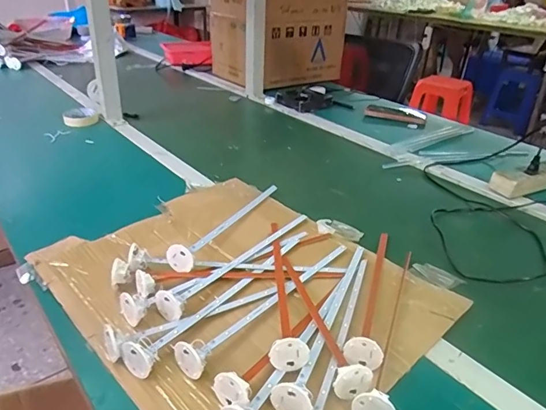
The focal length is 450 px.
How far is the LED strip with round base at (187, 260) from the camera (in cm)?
67.6
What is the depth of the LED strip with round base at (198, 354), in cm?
53.8
